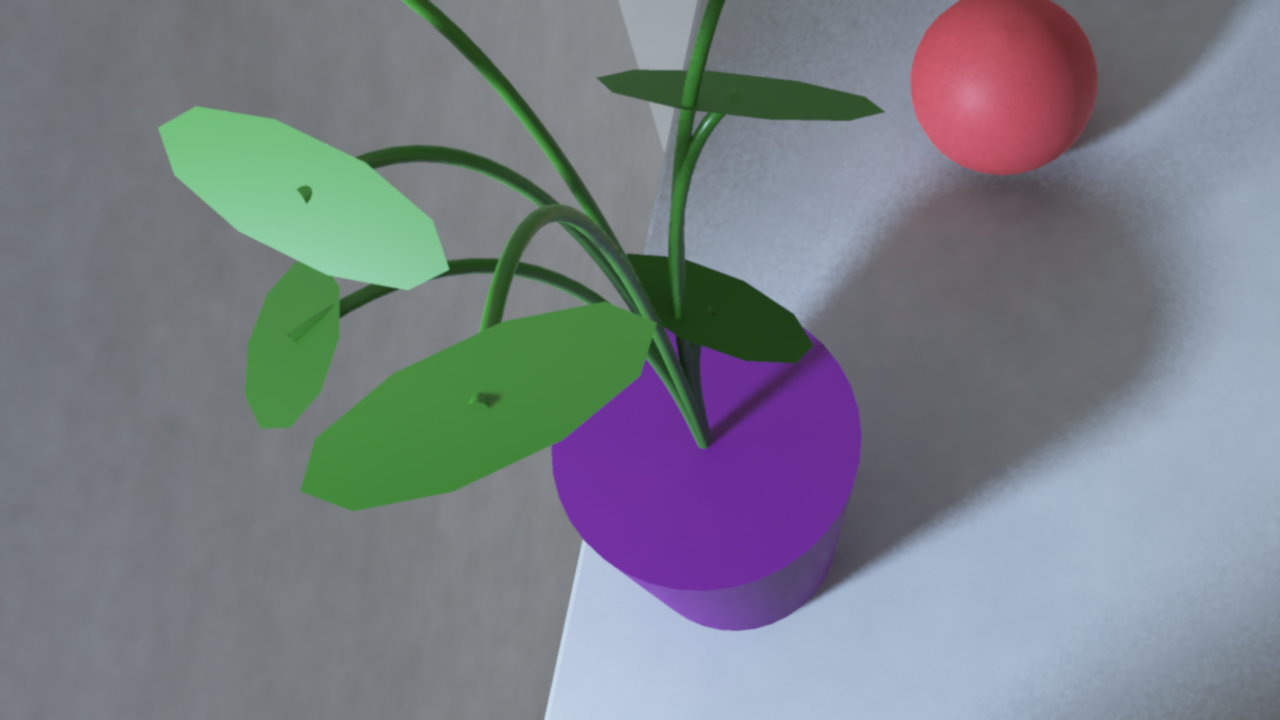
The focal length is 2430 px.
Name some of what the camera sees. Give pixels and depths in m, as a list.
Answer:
- ball (1004, 84): 0.840 m

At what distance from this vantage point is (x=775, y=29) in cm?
93.5

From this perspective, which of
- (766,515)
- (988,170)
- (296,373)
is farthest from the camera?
(988,170)

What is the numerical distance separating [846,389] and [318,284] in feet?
0.781

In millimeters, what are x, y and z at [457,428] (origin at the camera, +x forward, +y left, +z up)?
(470, 35, -13)

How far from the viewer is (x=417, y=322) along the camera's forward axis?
129.8cm

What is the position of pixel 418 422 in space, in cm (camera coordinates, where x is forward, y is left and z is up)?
(46.9, 4.3, -1.2)

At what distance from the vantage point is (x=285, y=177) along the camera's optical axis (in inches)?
20.81

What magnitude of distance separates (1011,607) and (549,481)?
31.89 inches

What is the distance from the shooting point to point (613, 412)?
78.3cm

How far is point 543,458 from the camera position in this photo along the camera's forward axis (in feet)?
5.232

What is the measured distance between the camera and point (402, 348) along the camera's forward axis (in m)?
1.278

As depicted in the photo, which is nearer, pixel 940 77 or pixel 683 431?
pixel 683 431

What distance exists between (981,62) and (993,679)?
0.212 meters

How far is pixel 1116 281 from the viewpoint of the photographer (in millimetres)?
872

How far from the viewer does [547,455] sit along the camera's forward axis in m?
1.604

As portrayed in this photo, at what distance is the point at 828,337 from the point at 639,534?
0.487 ft

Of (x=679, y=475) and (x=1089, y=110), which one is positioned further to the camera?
(x=1089, y=110)
